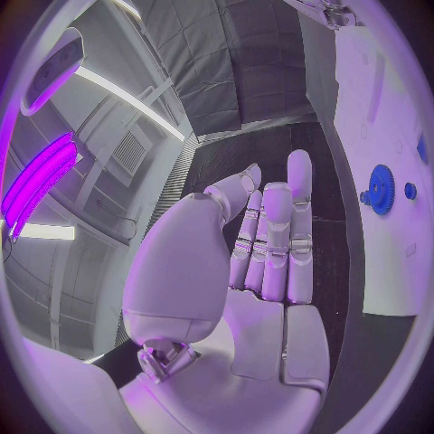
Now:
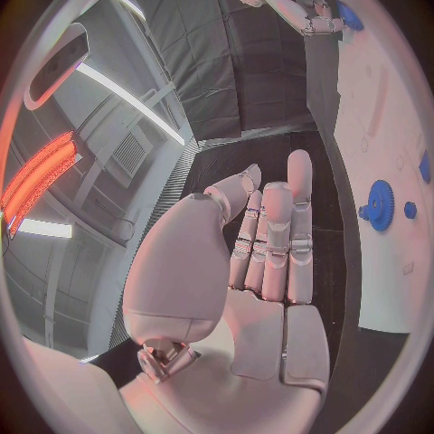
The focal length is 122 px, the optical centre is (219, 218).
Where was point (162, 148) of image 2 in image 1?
[161, 145]
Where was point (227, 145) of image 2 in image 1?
[227, 138]
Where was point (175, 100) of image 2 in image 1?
[174, 97]
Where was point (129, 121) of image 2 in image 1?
[128, 120]
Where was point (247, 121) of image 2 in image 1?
[246, 114]
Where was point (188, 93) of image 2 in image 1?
[186, 88]
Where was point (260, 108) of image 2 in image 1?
[260, 101]
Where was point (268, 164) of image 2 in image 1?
[268, 156]
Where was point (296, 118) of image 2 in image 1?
[295, 110]
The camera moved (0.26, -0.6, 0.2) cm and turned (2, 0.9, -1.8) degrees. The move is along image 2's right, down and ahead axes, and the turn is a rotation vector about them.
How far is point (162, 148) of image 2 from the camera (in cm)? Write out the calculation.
Match in image 1: (161, 145)
Lens distortion: too large to triangulate
Depth by eye: about 196.1 cm
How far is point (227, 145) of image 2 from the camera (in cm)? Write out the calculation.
Match in image 1: (227, 138)
Lens distortion: too large to triangulate
Depth by eye: about 122.7 cm
